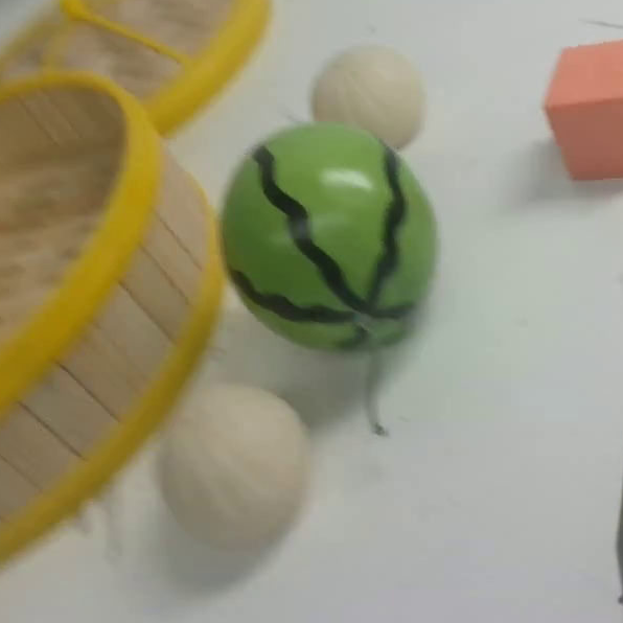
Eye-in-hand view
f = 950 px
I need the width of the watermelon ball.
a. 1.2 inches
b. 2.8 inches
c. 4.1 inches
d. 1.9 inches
b
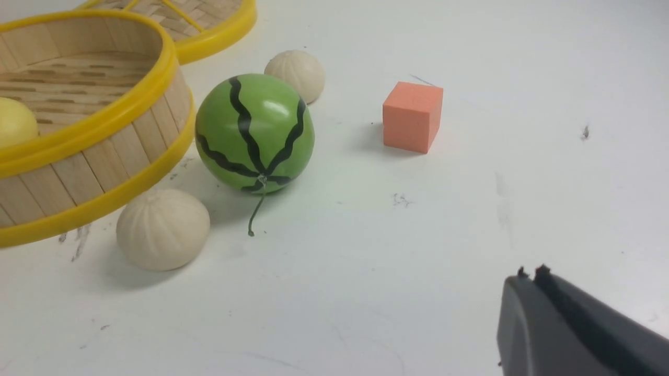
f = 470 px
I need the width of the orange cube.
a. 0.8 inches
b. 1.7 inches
b
